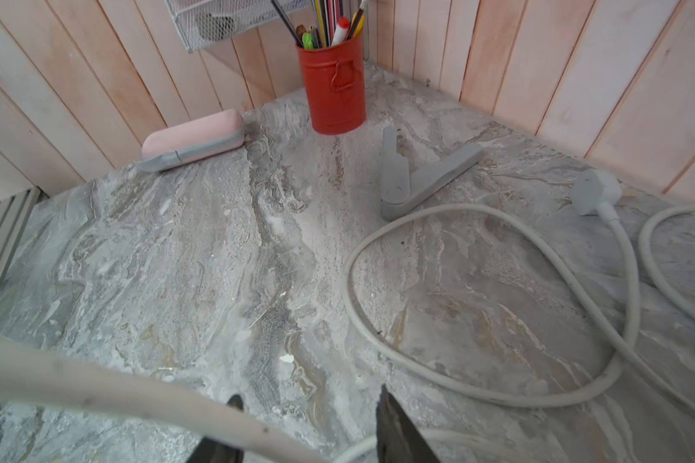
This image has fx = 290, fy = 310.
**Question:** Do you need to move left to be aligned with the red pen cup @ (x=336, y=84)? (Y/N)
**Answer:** N.

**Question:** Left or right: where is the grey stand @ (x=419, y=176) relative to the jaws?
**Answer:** Right.

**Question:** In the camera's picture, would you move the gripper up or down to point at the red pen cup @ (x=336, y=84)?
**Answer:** Up.

